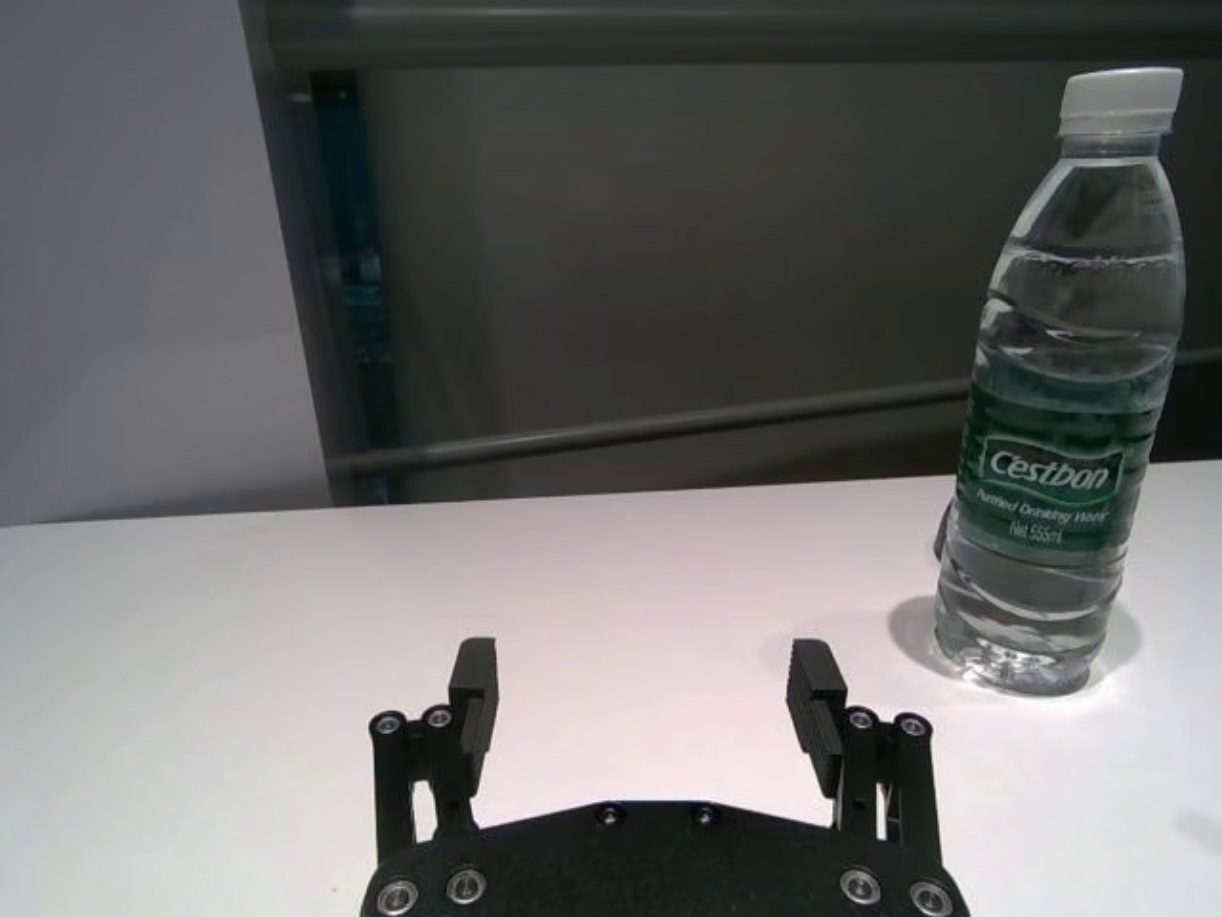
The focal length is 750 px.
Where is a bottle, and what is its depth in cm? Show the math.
Pixel: (1062, 440)
Endpoints: (1001, 689), (1136, 69)
Size in the image = sqrt((1136 - 1001)^2 + (689 - 69)^2) = 635 px
Real size: about 21.1 cm
Distance = focal length * real size / size in the image = 750 * 21.1 / 635 = 24.9 cm
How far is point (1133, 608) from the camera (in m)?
0.331
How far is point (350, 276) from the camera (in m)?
0.736
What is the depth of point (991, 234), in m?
0.853
